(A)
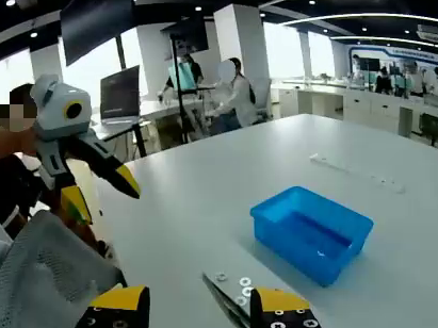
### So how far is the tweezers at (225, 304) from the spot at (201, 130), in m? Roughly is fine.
2.4

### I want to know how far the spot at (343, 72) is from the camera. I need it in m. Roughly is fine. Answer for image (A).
5.6

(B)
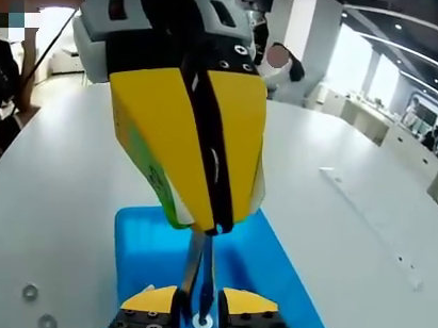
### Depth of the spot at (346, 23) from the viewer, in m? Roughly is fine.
3.6

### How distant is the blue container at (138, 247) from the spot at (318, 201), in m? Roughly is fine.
0.3

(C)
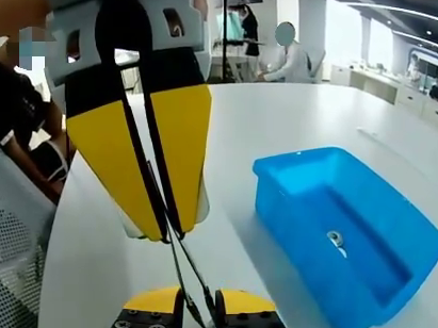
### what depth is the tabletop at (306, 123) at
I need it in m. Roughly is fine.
0.4

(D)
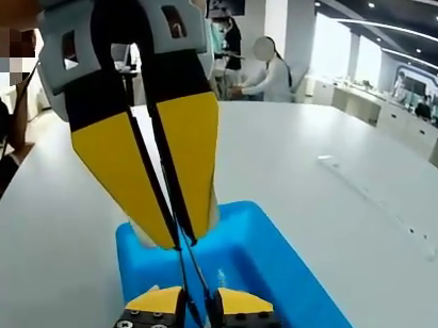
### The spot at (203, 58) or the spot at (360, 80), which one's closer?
spot at (203, 58)

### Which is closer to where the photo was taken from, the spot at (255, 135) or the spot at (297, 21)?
spot at (255, 135)

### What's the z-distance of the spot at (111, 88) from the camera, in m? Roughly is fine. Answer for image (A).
1.0

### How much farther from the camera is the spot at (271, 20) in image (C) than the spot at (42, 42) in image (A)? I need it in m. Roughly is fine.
1.1

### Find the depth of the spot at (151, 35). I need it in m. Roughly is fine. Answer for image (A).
3.7

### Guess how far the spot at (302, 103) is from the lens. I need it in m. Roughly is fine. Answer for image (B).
2.2

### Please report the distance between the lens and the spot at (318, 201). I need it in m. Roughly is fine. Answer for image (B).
0.3

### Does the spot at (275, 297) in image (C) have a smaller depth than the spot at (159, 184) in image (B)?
no

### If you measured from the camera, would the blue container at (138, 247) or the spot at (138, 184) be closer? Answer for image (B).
blue container at (138, 247)

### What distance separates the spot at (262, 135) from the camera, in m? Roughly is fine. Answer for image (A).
0.9

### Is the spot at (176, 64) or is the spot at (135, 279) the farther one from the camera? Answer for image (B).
spot at (135, 279)

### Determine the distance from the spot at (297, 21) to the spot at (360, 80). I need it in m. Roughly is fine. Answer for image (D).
2.3

